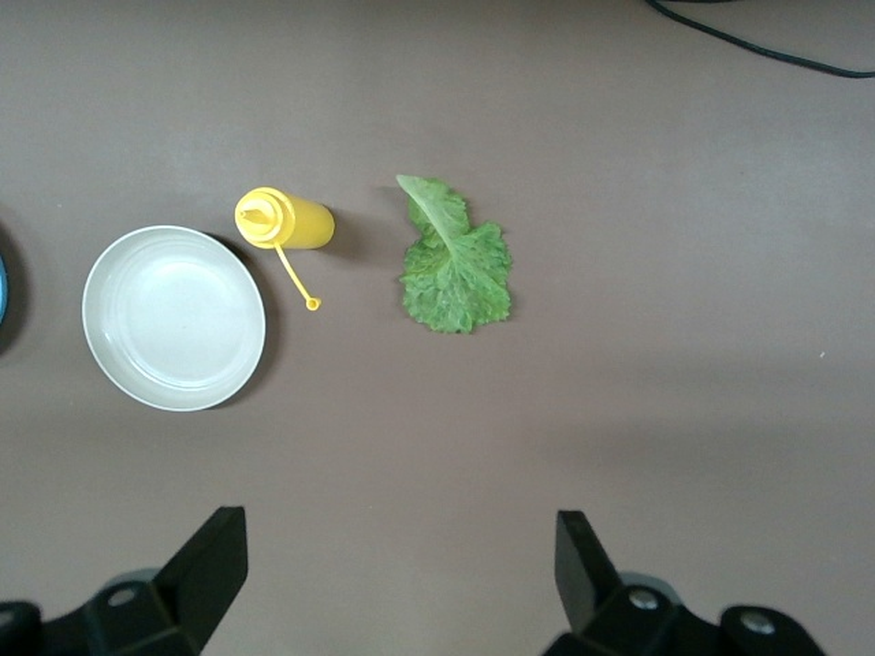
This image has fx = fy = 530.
Query: If the yellow squeeze bottle near (275, 219) should be pushed toward the green lettuce leaf, do the fingers go on its left or right side in the camera image?
Result: left
Query: Listing them left to right as the camera sees them, which should I name first, the yellow squeeze bottle near (275, 219) or the green lettuce leaf?
Result: the yellow squeeze bottle
